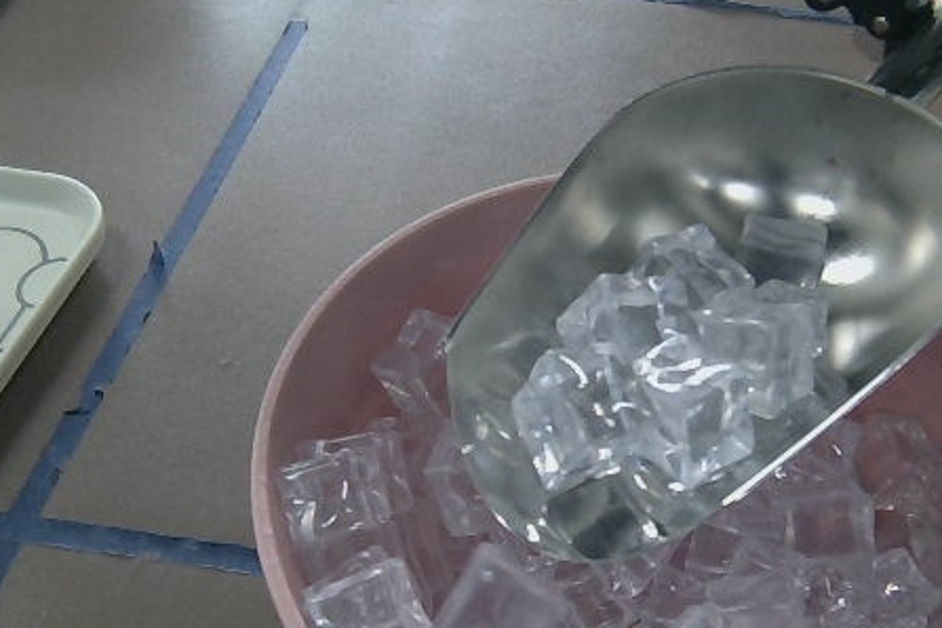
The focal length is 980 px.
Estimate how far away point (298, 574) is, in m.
0.210
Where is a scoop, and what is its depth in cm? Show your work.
Location: (713, 148)
Edges: (473, 478), (918, 107)
Size in the image = √((918 - 473)² + (478 - 107)²) = 579 px
Real size ≈ 14.5 cm
Distance = focal length · real size / size in the image = 980 · 14.5 / 579 = 24.5 cm
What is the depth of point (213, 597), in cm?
29.9
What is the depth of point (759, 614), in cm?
23.1
